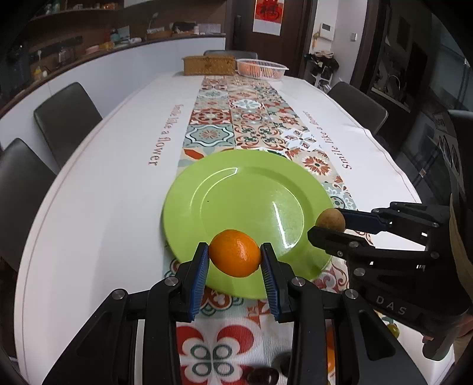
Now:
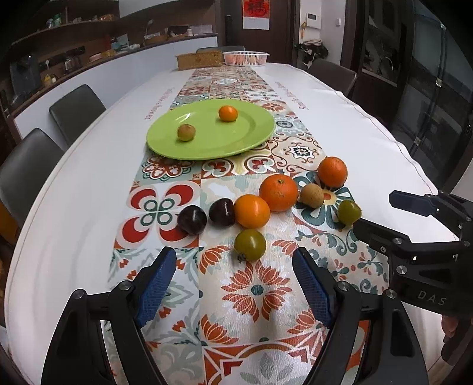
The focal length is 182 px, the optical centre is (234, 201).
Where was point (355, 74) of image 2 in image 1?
[385, 110]
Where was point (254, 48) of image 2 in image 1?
[264, 55]
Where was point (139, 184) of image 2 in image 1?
hidden
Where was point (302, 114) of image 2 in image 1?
[349, 180]
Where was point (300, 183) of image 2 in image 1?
hidden
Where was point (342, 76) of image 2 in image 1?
[373, 113]
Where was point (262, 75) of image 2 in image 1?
[284, 97]
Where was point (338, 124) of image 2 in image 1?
[381, 193]
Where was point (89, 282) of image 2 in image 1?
out of view
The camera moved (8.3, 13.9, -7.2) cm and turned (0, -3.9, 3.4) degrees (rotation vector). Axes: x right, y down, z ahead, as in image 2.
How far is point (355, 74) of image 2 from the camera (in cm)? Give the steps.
Match in image 1: (385, 110)
Lens distortion: too large to triangulate
Depth ≈ 44.7 cm
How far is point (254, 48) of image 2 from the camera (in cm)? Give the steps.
Match in image 1: (264, 55)
Lens distortion: too large to triangulate
Depth ≈ 169.2 cm
